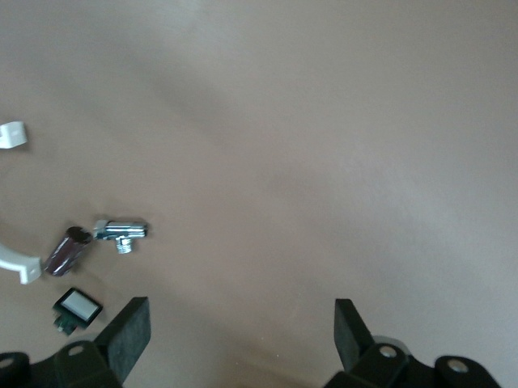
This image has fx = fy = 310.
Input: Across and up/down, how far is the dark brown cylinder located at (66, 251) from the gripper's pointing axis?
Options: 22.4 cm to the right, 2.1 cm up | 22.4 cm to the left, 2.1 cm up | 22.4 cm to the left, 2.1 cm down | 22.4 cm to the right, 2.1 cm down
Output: 22.4 cm to the left, 2.1 cm down
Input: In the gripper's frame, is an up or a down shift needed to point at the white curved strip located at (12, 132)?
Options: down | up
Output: up
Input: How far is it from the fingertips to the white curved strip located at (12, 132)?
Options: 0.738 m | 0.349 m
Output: 0.349 m
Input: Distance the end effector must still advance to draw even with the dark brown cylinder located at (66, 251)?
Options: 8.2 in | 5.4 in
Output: 8.2 in
